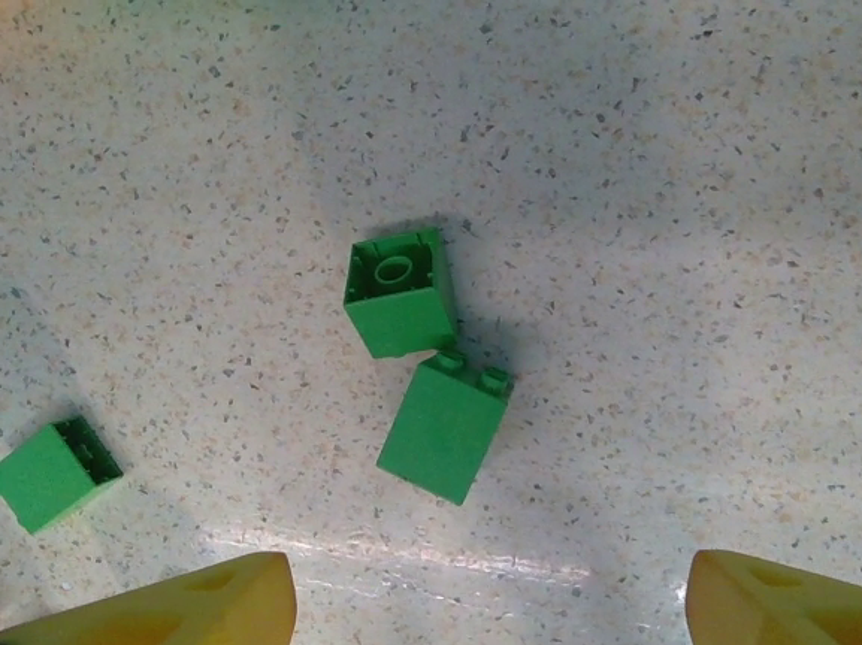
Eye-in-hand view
Q: Loading items starting from the right side of the image, is the small bright green one-stud brick at pixel <61, 466> loaded before or after the green lego at pixel <453, 406>?
A: after
Q: Pulling a string tight with the green lego at pixel <453, 406> as the anchor and the small bright green one-stud brick at pixel <61, 466> as the far end, which way does it stretch in the image, right or left?
A: left
